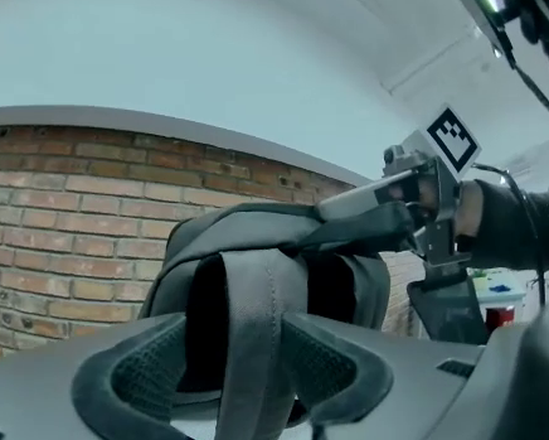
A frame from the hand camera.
If you measured straight from pixel column 280, row 143 to pixel column 169, row 95 with a ruler, what would you get?

15.0 in

What distance is pixel column 364, row 117 from the camera at?

45.4 in

Which of pixel column 372, row 87 and pixel column 171, row 54 is at the front, depth-wise?

pixel column 171, row 54

In this picture, how far from the camera is pixel column 169, row 95?

17.3 in

please estimate depth for pixel column 280, row 143

24.7 in

Identify the one closer to the camera: pixel column 59, row 240 or pixel column 161, row 138.

pixel column 59, row 240

